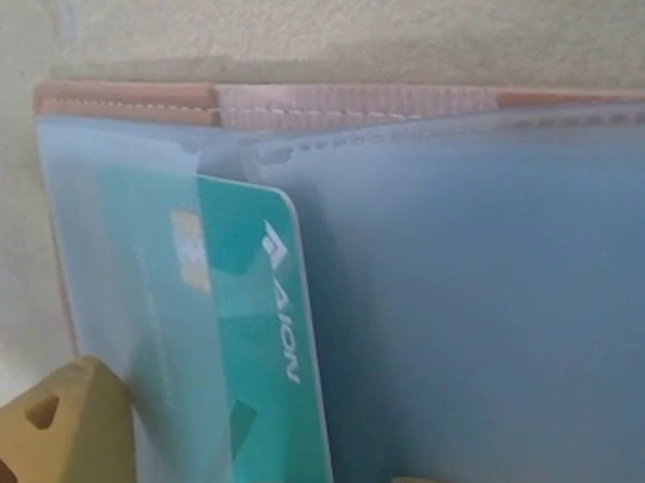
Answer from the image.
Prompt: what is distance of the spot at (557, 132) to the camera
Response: 67 millimeters.

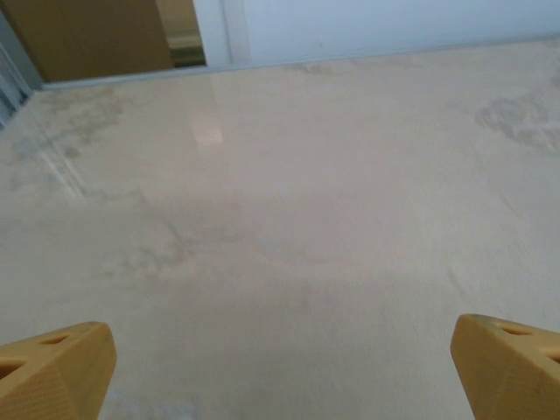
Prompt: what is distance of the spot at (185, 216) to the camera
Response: 241 millimeters.

